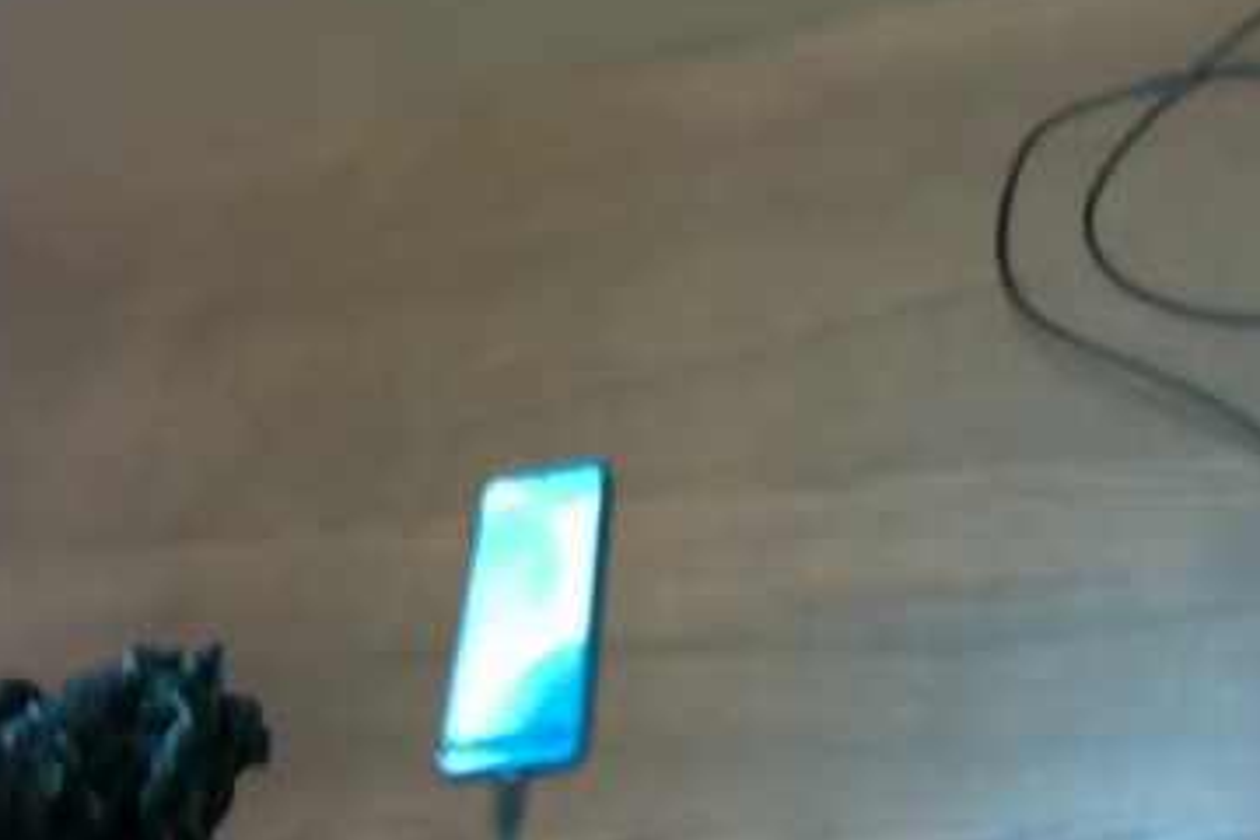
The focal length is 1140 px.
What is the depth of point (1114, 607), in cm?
49.2
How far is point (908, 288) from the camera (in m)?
0.632
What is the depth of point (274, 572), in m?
0.648
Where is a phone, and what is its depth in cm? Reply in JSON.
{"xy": [519, 701], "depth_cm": 54.4}
